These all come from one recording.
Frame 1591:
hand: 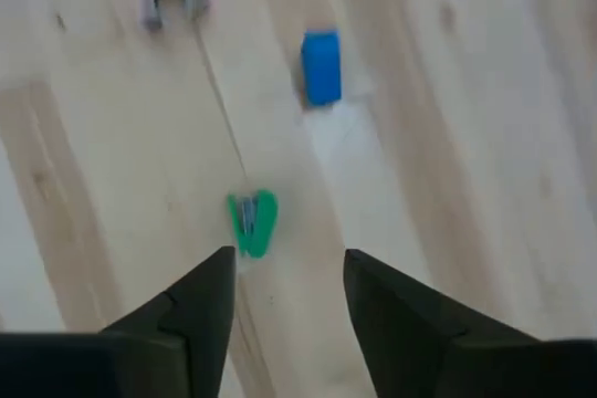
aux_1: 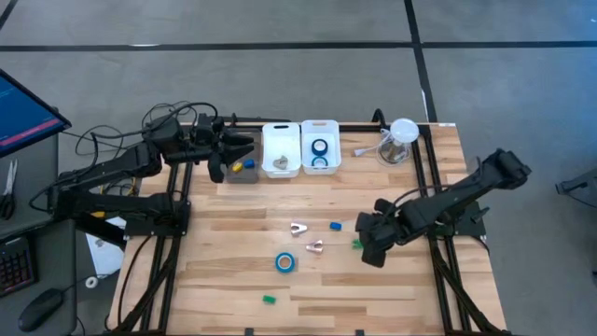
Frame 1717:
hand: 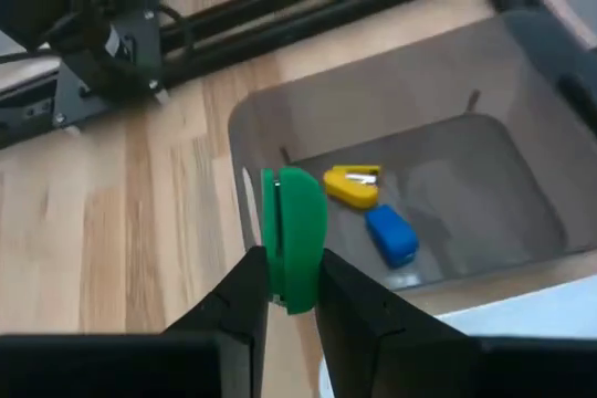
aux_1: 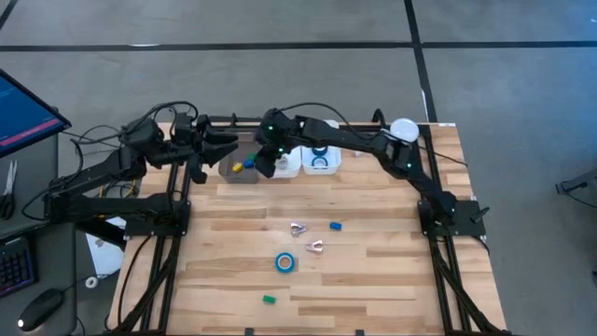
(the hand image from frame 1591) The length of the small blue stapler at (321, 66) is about 4cm.
